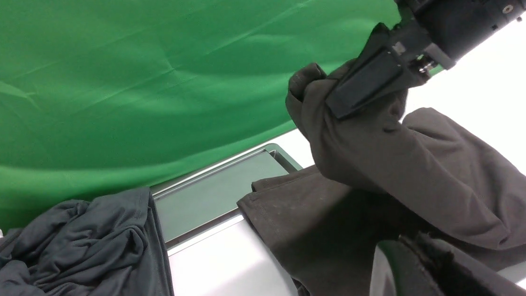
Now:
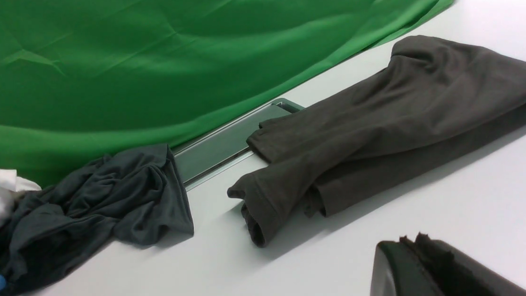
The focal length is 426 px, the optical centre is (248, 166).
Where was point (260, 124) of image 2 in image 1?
[253, 184]
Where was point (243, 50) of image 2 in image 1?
[242, 92]
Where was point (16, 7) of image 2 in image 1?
out of view
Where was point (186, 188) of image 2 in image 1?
[169, 251]
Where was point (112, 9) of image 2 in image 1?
[104, 40]
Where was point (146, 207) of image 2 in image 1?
[123, 276]
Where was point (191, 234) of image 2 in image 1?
out of view
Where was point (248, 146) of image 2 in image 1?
[238, 208]
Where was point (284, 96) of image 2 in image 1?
[276, 141]
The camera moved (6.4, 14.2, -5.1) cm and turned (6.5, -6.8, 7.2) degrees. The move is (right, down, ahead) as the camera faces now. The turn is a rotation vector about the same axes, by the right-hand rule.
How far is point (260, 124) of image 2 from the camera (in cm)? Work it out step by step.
Same point in image 1: (253, 184)
Lens distortion: small
Without the rotation = (253, 184) rotated by (-6.5, 6.8, -7.2) degrees = (309, 229)
Shift in y = 229 - 124 = 105 px
Pixels from centre = 229 - 166 = 63 px
Depth = (focal length * move down - pixels from centre * move ahead) / shift = (426 * 14.2 - 63 * (-5.1)) / 105 = (6049.2 - (-321.3)) / 105 = 6370.5 / 105 = 60.7 cm
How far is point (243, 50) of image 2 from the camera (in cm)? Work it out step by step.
Same point in image 1: (242, 92)
Lens distortion: small
Without the rotation = (242, 92) rotated by (-6.5, 6.8, -7.2) degrees = (286, 139)
Shift in y = 139 - 50 = 89 px
Pixels from centre = 139 - 166 = -27 px
Depth = (focal length * move down - pixels from centre * move ahead) / shift = (426 * 14.2 - (-27) * (-5.1)) / 89 = (6049.2 - 137.7) / 89 = 5911.5 / 89 = 66.4 cm
